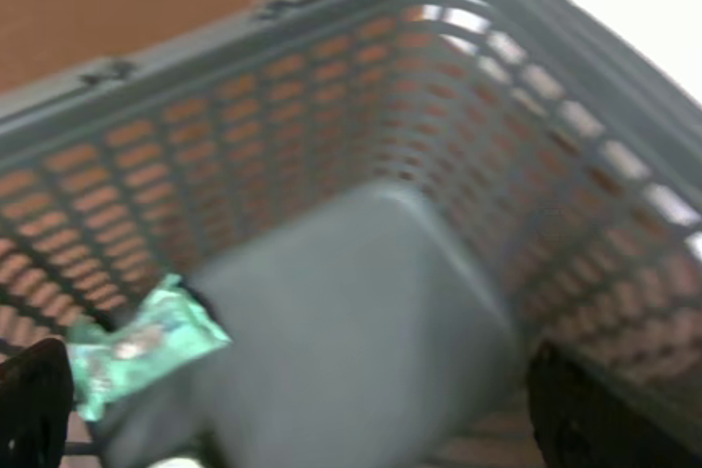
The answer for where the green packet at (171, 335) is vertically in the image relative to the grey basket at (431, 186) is down.
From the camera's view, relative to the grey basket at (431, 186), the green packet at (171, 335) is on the left.
